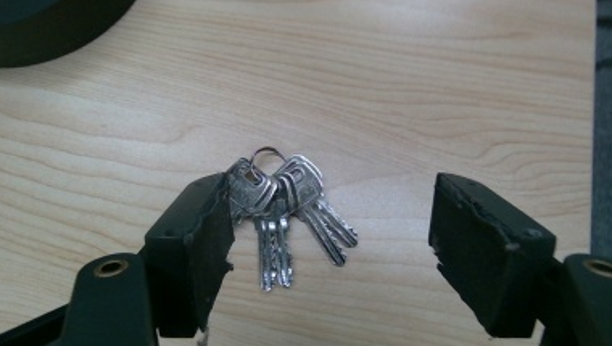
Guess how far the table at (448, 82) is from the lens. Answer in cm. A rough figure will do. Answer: Approx. 19 cm
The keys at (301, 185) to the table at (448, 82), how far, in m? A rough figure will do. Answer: Approx. 0.10 m
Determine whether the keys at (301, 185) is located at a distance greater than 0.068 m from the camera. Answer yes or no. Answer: Yes
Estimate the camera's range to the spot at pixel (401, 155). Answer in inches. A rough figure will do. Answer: Approx. 7 in
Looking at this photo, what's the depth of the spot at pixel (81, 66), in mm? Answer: Approx. 191 mm
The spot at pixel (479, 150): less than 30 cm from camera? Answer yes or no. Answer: Yes
